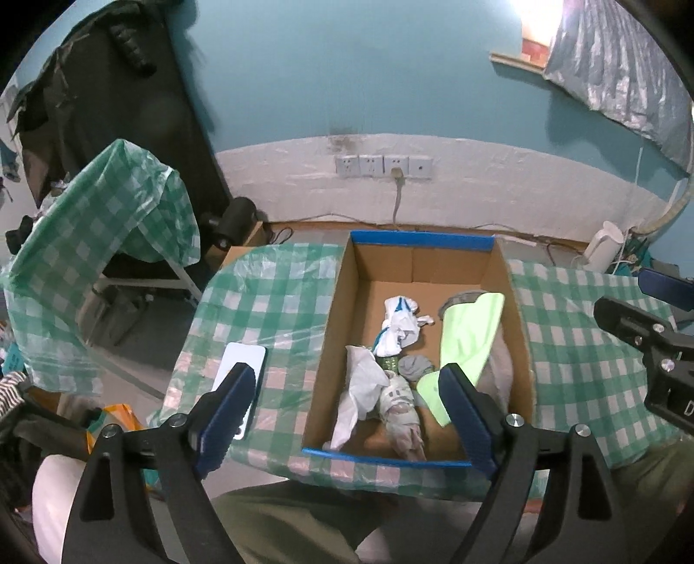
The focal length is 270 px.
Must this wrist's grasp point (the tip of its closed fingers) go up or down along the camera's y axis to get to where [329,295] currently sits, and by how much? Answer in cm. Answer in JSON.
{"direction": "up", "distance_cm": 3.1}

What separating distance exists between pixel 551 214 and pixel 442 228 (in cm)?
49.4

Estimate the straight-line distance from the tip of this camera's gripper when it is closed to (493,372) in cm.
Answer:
20.3

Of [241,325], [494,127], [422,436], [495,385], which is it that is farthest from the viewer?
[494,127]

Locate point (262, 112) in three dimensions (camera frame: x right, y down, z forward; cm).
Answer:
(-28.5, -62.5, 73.5)

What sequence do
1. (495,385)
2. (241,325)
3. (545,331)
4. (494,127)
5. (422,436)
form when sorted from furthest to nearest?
(494,127), (241,325), (545,331), (422,436), (495,385)

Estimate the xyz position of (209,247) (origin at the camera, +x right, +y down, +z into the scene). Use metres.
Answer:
(-0.549, -0.183, 0.968)

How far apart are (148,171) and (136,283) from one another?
58.1cm

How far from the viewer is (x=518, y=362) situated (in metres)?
0.25

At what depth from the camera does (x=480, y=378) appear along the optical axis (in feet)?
0.85

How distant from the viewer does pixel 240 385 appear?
0.09 meters

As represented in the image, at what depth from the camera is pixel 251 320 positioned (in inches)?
17.89

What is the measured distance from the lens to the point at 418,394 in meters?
0.32

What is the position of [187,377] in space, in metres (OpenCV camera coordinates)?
(-0.270, 0.144, 0.381)

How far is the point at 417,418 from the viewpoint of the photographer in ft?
0.89

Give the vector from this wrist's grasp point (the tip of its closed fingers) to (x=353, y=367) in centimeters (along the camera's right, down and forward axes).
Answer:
(1.1, 5.6, 18.3)

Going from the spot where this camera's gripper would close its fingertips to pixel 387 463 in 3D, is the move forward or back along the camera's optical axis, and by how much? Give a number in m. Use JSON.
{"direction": "forward", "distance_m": 0.068}

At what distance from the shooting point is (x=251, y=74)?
0.61m

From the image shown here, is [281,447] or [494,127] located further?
[494,127]

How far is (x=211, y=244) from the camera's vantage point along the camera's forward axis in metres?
0.97

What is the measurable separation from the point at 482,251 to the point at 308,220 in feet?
2.89

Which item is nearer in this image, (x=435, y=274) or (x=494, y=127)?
(x=435, y=274)

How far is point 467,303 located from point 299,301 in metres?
0.28

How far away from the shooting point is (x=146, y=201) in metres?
0.44

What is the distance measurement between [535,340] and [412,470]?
0.879 feet

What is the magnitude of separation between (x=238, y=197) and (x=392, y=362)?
97.9cm

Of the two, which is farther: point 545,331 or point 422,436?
point 545,331
